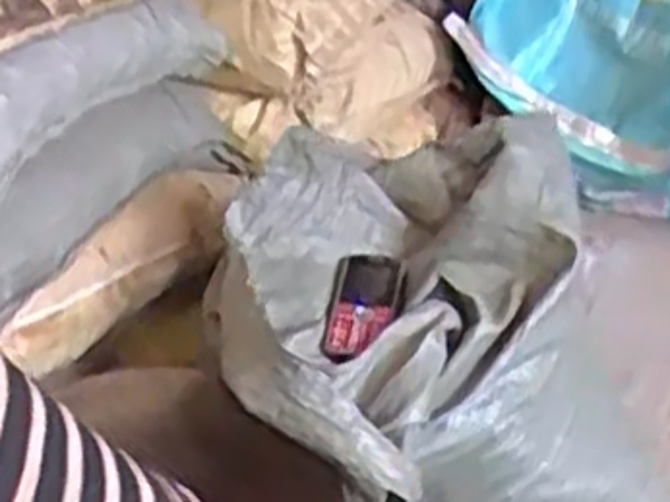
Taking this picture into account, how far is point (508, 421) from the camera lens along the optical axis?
3.239ft

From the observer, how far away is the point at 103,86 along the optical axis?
110.8 centimetres

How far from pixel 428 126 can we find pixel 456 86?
0.114 meters

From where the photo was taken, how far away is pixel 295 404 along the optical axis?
0.872 meters

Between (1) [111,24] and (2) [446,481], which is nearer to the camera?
(2) [446,481]

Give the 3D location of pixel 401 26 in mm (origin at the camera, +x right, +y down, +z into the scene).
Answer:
(85, -283, 1544)

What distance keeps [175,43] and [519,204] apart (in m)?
0.392

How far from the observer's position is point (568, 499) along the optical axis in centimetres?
105.5

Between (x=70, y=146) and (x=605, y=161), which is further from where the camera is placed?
(x=605, y=161)

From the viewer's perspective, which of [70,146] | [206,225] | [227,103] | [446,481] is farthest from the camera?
[227,103]

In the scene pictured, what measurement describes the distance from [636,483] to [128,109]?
582mm

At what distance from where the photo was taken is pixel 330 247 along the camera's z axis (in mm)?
1045

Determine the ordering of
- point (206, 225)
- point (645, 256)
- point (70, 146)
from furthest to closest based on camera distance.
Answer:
point (645, 256)
point (206, 225)
point (70, 146)

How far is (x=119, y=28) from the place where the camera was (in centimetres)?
114.2

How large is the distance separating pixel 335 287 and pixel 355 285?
1.8cm

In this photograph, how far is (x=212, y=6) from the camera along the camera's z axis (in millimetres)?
1271

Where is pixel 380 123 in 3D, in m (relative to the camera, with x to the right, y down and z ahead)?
(0.054, -0.151, 1.443)

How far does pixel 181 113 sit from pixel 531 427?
0.455m

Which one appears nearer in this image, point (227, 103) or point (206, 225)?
point (206, 225)

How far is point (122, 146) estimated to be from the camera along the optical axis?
1119 mm

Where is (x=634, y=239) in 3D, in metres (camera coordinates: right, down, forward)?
(0.390, -0.016, 1.570)

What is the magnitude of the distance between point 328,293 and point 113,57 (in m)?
0.310

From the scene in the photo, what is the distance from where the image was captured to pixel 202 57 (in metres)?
1.305
